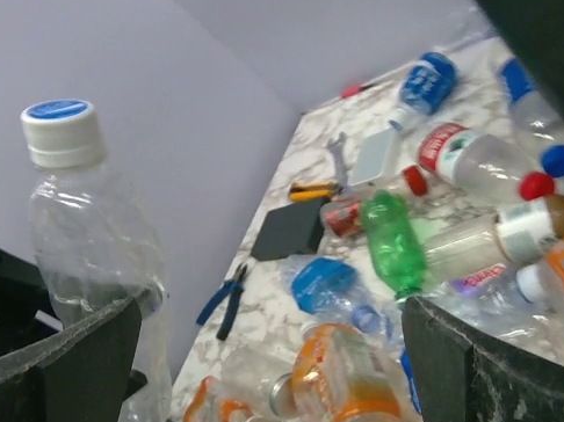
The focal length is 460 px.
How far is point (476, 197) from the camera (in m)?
0.539
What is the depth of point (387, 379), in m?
0.449
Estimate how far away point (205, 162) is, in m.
0.959
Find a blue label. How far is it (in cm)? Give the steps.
Position in the image: (59, 108)
Endpoints: (28, 112), (88, 106)
Size in the image = √((88 - 28)² + (112 - 106)²) = 60 px
Real size ≈ 2.4 cm
Depth = focal length · real size / size in the image = 460 · 2.4 / 60 = 18.4 cm
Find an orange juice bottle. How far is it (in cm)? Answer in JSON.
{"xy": [344, 395], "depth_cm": 43.5}
